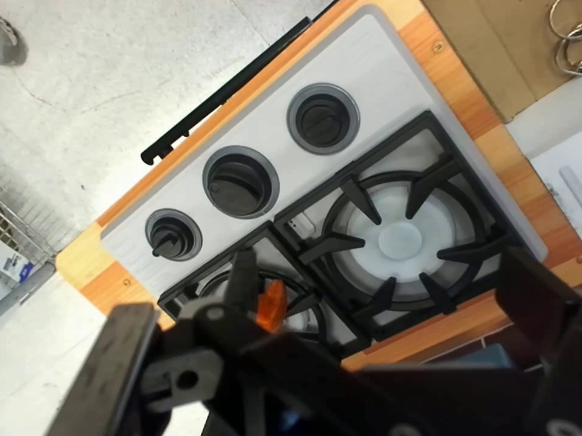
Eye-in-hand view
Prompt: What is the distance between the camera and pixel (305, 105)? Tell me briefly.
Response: Somewhere near 29.8 centimetres.

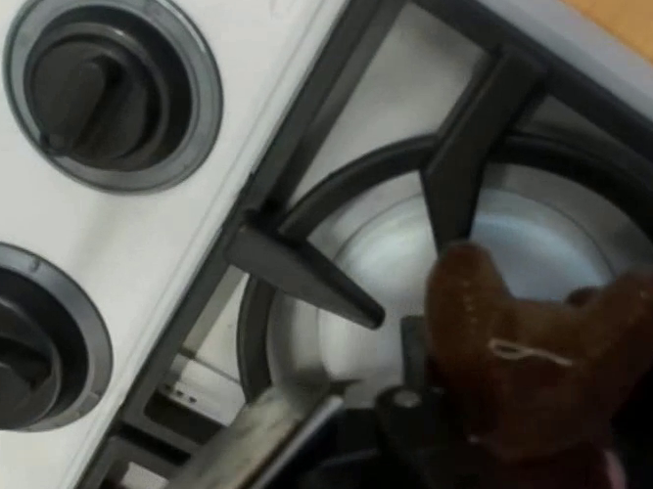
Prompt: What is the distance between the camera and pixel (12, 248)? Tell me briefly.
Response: Somewhere near 19.2 centimetres.

